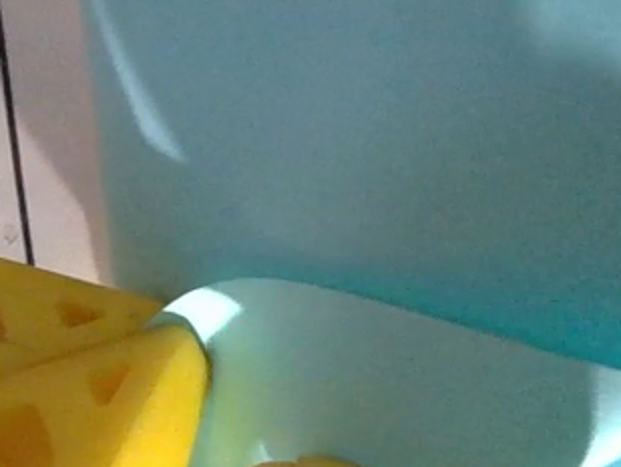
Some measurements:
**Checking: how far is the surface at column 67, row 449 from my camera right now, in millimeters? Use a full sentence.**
The estimated depth of the surface at column 67, row 449 from the camera is 88 millimeters.

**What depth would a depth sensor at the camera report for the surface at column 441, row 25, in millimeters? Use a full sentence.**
The range from the camera to the surface at column 441, row 25 is 75 millimeters.

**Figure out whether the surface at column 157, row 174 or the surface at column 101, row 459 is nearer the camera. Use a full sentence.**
Comparing how far the surface at column 101, row 459 and the surface at column 157, row 174 are from the camera, the nearer is the surface at column 101, row 459.

